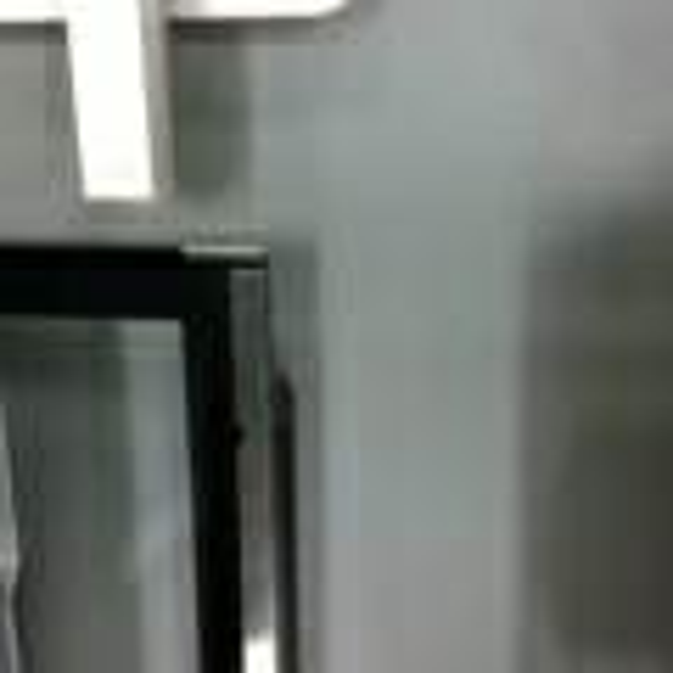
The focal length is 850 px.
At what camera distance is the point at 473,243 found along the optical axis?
0.32 metres

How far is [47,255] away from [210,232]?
2.43 inches

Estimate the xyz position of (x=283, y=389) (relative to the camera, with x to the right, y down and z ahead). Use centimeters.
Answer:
(-3.1, 1.0, 33.1)

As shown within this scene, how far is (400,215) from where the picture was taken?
316mm

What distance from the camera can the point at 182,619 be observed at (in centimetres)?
34.9

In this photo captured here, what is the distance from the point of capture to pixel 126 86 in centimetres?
23.2

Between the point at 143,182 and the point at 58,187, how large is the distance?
8.8cm

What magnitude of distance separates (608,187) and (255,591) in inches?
7.62

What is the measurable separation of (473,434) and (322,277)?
87 millimetres

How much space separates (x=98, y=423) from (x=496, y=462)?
0.16 meters

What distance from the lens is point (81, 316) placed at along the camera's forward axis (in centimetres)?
28.2

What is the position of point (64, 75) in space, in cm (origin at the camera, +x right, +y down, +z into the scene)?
(-10.5, -10.1, 30.3)

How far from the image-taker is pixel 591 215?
317mm

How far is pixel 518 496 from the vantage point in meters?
0.35

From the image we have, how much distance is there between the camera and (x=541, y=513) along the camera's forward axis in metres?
0.35

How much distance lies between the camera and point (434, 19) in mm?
299

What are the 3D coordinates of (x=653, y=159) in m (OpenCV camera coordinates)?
(0.105, -0.074, 0.312)

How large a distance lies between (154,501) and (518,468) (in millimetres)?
146
